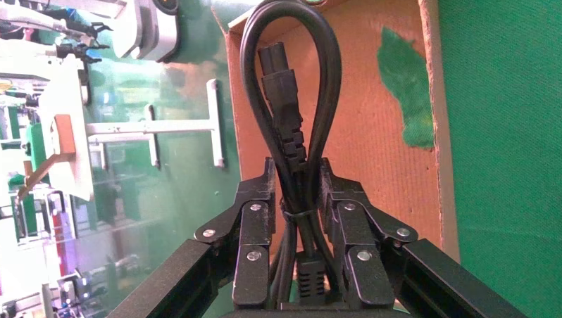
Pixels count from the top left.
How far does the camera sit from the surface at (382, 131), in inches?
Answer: The surface at (382, 131) sits about 10.6 inches away.
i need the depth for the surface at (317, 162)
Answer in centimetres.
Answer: That's 14.9 centimetres.
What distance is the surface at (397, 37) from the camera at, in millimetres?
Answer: Roughly 249 millimetres.
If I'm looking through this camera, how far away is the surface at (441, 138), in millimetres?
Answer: Roughly 216 millimetres from the viewpoint.
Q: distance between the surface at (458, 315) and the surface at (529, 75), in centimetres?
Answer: Around 18.1 centimetres.
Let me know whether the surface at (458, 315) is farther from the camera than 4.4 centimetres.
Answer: yes
